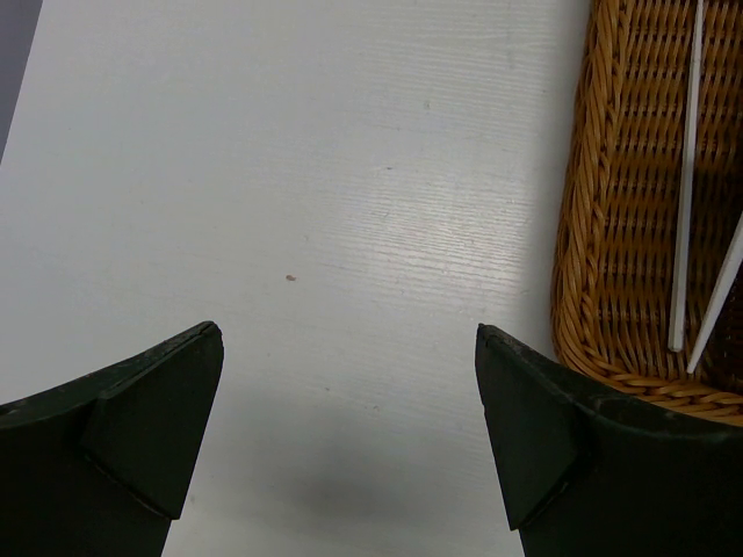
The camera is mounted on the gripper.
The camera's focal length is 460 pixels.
In the photo, the white chopstick near (694, 66) is found to the right of the gripper.
To line up with the woven wicker tray near (620, 202), the gripper must shift right.
The along-axis distance from the fingertips to the white chopstick near (694, 66) works out to 20.3 centimeters.
Depth-wise, along the approach, the woven wicker tray near (620, 202) lies in front of the fingers by 13.7 centimeters.
